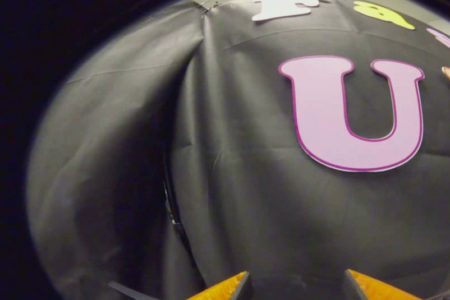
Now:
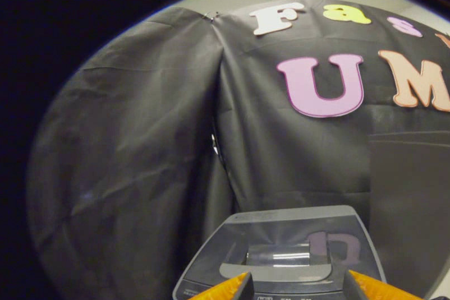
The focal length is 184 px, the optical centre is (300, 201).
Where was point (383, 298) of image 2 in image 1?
on the gripper
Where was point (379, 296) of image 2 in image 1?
on the gripper
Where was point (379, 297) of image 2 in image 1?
on the gripper
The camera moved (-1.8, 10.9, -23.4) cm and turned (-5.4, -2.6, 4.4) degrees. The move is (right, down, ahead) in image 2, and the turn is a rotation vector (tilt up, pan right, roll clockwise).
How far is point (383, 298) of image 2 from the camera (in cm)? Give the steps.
Same point in image 1: it moves with the camera, so can't triangulate
Estimated depth ≈ 9.2 cm
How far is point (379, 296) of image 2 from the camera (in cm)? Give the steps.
Same point in image 1: it moves with the camera, so can't triangulate
Estimated depth ≈ 9.6 cm
